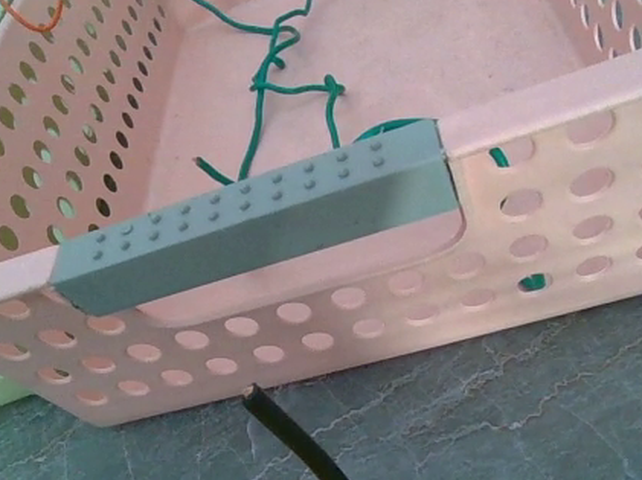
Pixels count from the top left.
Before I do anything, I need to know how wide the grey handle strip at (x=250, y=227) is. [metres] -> Around 0.016 metres
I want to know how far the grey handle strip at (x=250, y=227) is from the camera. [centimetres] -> Around 10.7 centimetres
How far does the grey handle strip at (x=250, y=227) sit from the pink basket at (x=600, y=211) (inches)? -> Around 2.9 inches
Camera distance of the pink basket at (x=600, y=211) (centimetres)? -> Around 12.8 centimetres
